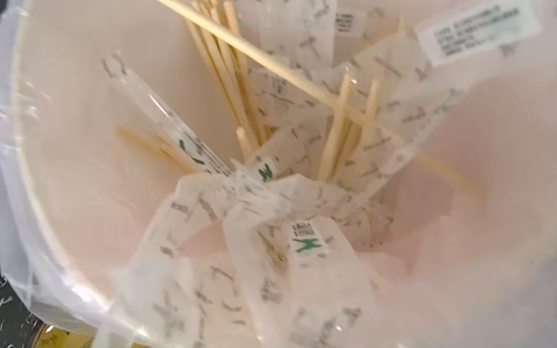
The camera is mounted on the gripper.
point (435, 307) depth estimate (mm): 106
direct distance the bin at (72, 85)–point (318, 328) (mm): 124
point (505, 45) depth (from camera) (mm): 139
point (0, 139) depth (from camera) (mm): 147
more distant: point (318, 328) or the bin at (72, 85): bin at (72, 85)
point (83, 176) → point (543, 206) length (mm): 145
point (218, 279) distance to camera (mm): 127
